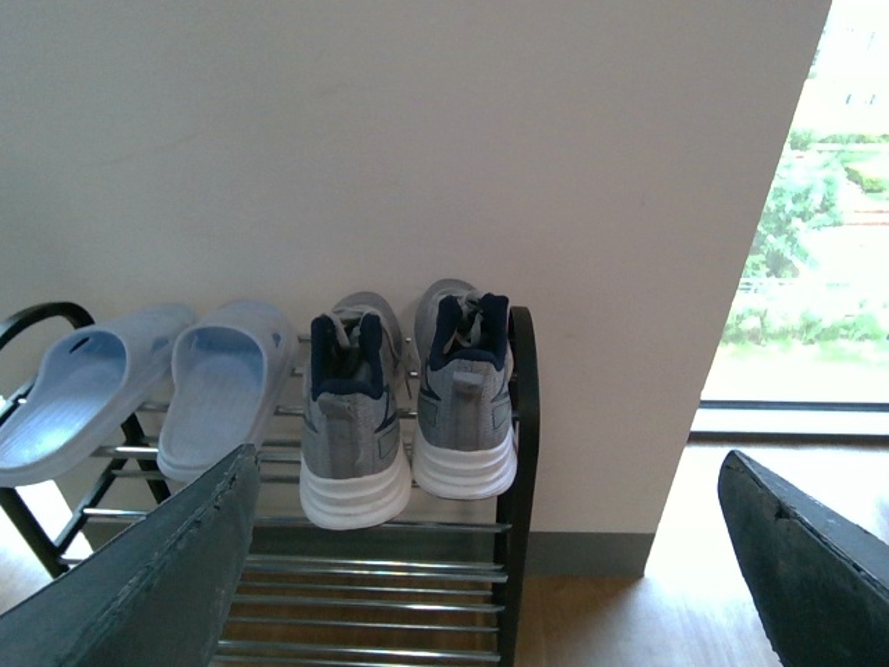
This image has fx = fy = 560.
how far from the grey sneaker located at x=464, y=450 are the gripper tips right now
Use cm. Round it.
I'd put it at 31 cm.

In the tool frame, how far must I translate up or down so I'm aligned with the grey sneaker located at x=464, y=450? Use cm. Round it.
It's 20 cm down.

